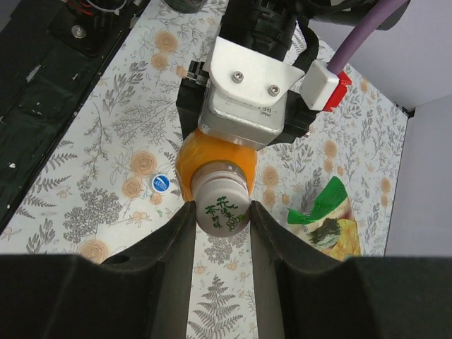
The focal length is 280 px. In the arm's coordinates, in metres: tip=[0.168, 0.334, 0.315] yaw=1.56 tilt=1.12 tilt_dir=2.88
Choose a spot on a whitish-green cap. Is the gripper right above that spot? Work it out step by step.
Whitish-green cap: at (224, 206)
Going straight down, the gripper lands at: (223, 208)
Error right in the image ≈ -0.002 m
Error up in the image ≈ 0.001 m
Image right, in the arm's axes = (cos(yaw), sin(yaw)) = (cos(1.56), sin(1.56)) = (0.011, 1.000)
Image up, in the arm's axes = (-sin(yaw), cos(yaw)) = (-1.000, 0.011)
Move = error right × image right + error up × image up = -0.002 × (0.011, 1.000) + 0.001 × (-1.000, 0.011) = (-0.001, -0.002) m
Target = tip + move = (0.168, 0.334) + (-0.001, -0.002) = (0.167, 0.332) m
Distance to move = √((-0.001)² + (-0.002)²) = 0.002 m
Lined up (within 0.02 m)? 0.002 < 0.02, so yes
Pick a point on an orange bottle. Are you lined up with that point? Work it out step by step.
Orange bottle: at (212, 161)
Going straight down, the gripper lands at: (223, 208)
Error right in the image ≈ 0.000 m
Error up in the image ≈ 0.028 m
Image right, in the arm's axes = (cos(yaw), sin(yaw)) = (cos(1.56), sin(1.56)) = (0.011, 1.000)
Image up, in the arm's axes = (-sin(yaw), cos(yaw)) = (-1.000, 0.011)
Move = error right × image right + error up × image up = 0.000 × (0.011, 1.000) + 0.028 × (-1.000, 0.011) = (-0.028, 0.000) m
Target = tip + move = (0.168, 0.334) + (-0.028, 0.000) = (0.140, 0.334) m
Distance to move = √((-0.028)² + 0.000²) = 0.028 m
Lined up (within 0.02 m)? 0.028 ≥ 0.02, so no
